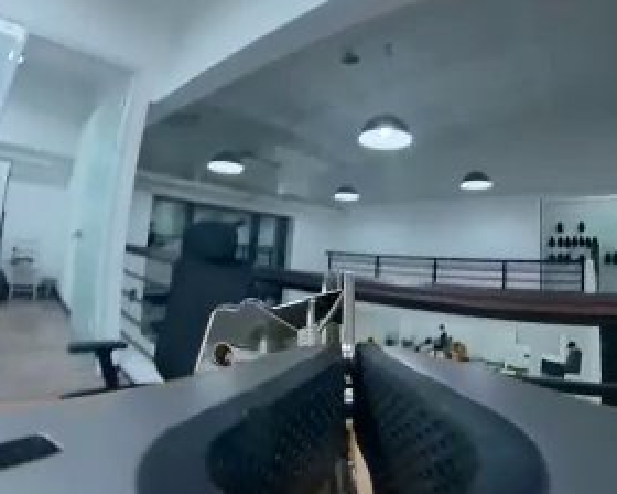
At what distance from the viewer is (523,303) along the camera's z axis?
81.8 centimetres

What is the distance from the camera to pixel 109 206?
8.805 feet

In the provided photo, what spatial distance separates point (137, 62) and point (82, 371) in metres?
2.909

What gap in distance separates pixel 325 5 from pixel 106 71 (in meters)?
2.411

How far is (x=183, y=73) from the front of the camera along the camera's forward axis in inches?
95.49

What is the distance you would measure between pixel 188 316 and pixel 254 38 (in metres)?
1.566

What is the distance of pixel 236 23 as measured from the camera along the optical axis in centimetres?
195.0

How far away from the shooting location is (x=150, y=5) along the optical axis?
260.7 cm

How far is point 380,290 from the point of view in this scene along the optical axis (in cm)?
113.5

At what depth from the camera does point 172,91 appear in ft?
8.356

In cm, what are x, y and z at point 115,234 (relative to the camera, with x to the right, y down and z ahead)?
(-163.5, -5.8, 272.2)

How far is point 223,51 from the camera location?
200.3 cm

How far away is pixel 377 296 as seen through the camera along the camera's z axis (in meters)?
1.138

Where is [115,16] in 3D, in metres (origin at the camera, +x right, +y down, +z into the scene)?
(-1.825, -1.970, 2.418)

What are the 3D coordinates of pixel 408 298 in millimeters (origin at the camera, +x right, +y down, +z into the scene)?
(315, 172, 1051)
